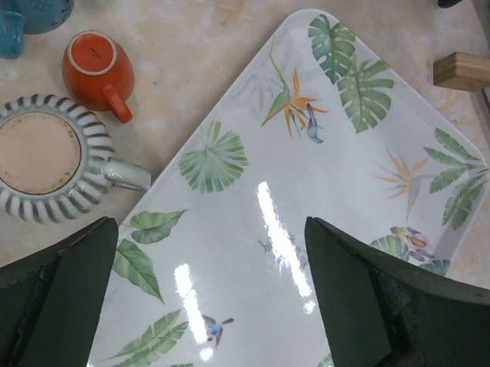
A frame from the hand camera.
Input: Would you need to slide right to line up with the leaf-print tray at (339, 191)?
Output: yes
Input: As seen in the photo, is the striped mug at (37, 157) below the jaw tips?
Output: no
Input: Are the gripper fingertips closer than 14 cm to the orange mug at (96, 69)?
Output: no
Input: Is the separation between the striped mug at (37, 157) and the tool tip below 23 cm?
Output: yes
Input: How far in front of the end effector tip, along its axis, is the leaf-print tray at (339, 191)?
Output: 14.1 cm
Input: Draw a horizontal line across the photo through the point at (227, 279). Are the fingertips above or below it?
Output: above
